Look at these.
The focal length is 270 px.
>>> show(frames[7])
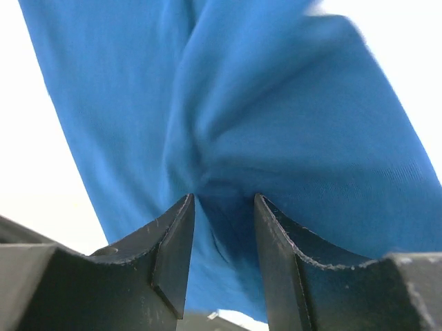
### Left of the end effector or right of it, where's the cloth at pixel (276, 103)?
Right.

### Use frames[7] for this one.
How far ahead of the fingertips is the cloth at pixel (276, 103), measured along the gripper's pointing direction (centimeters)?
2.5 cm.

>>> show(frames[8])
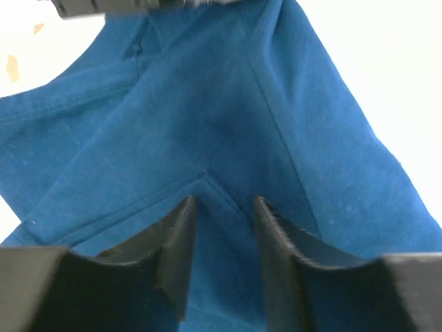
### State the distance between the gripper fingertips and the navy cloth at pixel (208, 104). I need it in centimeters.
5.3 cm.

